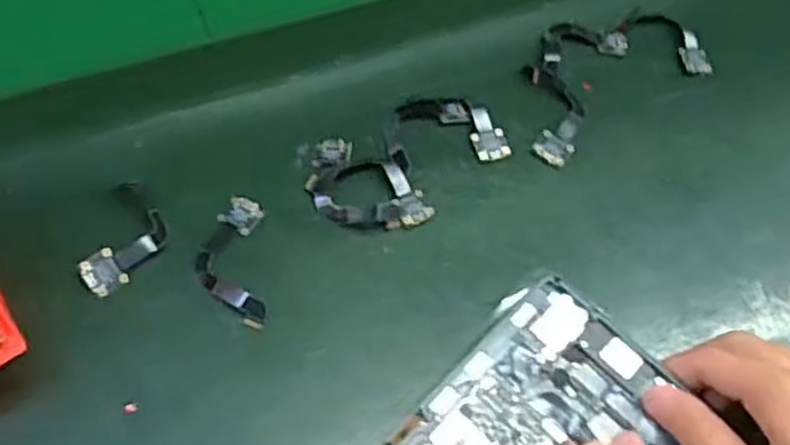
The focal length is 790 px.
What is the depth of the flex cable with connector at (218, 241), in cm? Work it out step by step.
Edges: (244, 196), (247, 325)
Physical span ~ 7.0 cm
Span in pixels = sqrt((247 - 244)**2 + (325 - 196)**2) = 129 px
Depth = focal length * physical span / span in pixels = 790 * 7.0 / 129 = 42.9 cm
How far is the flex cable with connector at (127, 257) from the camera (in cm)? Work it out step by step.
Edges: (148, 191), (95, 297)
Physical span ~ 6.4 cm
Span in pixels = sqrt((148 - 95)**2 + (297 - 191)**2) = 119 px
Depth = focal length * physical span / span in pixels = 790 * 6.4 / 119 = 42.5 cm
